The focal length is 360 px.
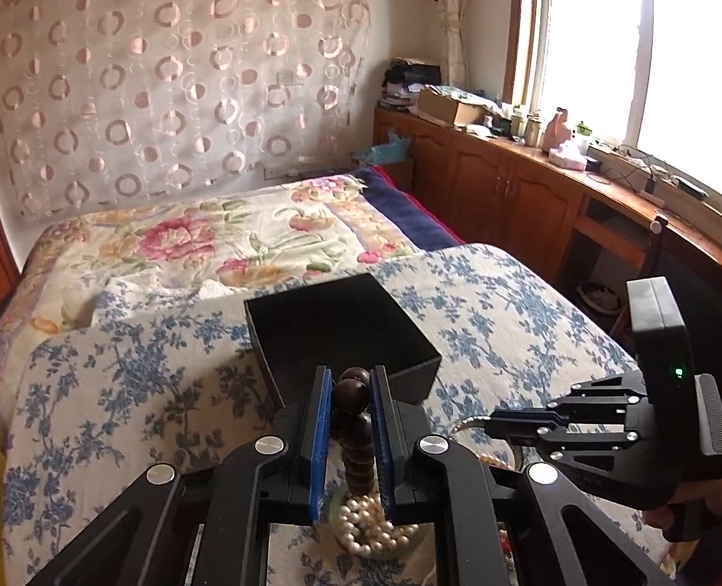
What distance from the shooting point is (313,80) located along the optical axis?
72.30 inches

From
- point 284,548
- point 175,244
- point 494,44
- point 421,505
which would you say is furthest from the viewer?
point 494,44

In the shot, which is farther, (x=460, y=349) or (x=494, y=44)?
(x=494, y=44)

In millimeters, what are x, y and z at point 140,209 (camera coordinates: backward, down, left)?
(-1198, -336, 882)

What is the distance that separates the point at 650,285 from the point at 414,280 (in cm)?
31.2

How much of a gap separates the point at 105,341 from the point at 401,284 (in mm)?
362

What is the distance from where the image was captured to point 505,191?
1.470m

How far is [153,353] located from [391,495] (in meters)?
0.334

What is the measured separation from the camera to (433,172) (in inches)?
72.95

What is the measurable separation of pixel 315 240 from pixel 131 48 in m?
1.546

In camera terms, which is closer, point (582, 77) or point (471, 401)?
point (471, 401)

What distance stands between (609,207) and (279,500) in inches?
58.75

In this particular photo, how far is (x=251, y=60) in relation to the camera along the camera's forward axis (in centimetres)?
161.1

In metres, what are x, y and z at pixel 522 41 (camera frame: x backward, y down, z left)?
(-1.477, -1.410, -0.925)

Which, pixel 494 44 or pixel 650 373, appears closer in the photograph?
pixel 650 373

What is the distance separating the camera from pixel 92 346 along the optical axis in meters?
0.309

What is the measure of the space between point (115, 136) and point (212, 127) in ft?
1.896

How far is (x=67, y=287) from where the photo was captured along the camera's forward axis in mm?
755

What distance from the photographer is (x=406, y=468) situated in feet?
0.230

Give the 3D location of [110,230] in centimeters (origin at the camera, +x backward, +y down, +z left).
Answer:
(-105.2, -22.6, 91.6)

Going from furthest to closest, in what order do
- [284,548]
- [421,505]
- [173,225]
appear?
[173,225], [284,548], [421,505]

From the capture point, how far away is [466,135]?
1568mm

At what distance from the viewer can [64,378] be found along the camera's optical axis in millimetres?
268
